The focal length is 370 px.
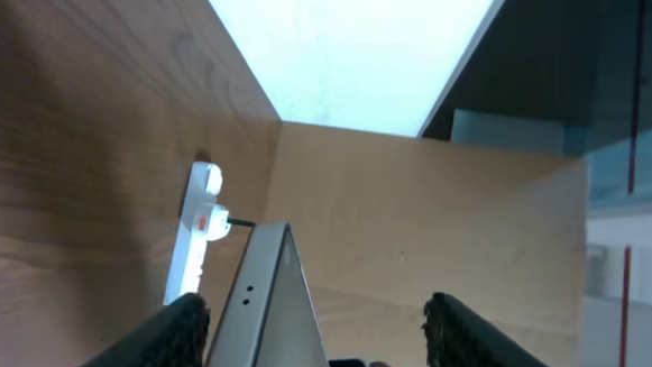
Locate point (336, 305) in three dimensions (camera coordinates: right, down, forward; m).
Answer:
(0.025, 0.304, 0.905)

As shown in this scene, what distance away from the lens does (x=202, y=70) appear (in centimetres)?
51.7

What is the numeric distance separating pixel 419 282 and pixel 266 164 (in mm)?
478

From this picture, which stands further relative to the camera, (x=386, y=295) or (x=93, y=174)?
(x=386, y=295)

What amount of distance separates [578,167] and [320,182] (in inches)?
24.89

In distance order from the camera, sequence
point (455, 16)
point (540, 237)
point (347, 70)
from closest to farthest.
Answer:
point (455, 16) → point (347, 70) → point (540, 237)

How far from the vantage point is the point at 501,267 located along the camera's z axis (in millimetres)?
867

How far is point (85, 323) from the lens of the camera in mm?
357

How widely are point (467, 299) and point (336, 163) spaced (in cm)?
46.1

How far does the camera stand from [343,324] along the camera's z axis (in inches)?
35.19

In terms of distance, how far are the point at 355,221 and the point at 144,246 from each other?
0.578 metres

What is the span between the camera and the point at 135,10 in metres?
0.357

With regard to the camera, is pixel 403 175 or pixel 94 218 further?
pixel 403 175

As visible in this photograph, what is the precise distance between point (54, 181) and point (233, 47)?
398mm

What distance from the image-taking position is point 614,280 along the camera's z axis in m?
2.613

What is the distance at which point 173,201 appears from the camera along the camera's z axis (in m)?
0.494

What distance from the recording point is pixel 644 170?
2648 millimetres

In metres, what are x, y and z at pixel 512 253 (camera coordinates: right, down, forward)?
(0.444, 0.166, 0.870)

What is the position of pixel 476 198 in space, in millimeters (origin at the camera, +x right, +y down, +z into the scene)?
(372, 36, 905)

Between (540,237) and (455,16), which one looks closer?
(455,16)

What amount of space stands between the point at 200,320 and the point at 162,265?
1.474ft

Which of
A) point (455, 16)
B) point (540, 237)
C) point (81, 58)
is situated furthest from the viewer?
point (540, 237)

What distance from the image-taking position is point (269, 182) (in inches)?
38.49
